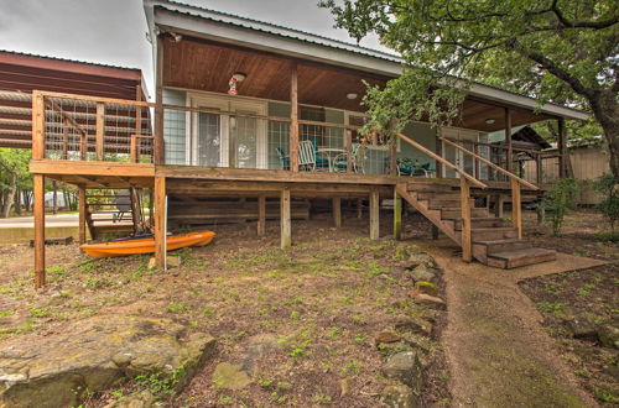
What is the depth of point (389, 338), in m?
2.52
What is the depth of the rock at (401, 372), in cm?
213.7
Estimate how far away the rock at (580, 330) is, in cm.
281.2
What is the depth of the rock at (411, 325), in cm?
273.0
